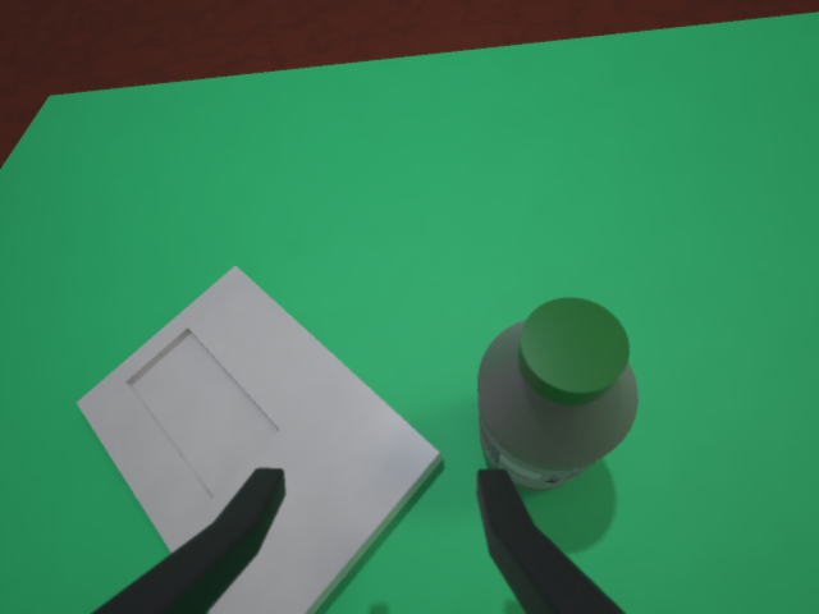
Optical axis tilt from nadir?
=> about 29 degrees
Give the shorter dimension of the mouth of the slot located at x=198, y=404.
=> about 4.8cm
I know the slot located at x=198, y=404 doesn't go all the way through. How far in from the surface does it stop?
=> about 0.5cm
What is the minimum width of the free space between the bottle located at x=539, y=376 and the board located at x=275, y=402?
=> about 2.2cm
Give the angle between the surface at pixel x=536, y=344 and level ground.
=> about 0 degrees
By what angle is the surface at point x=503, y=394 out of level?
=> about 59 degrees
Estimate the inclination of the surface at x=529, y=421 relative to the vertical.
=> about 31 degrees
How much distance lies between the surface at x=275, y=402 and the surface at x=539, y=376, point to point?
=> about 17.3cm
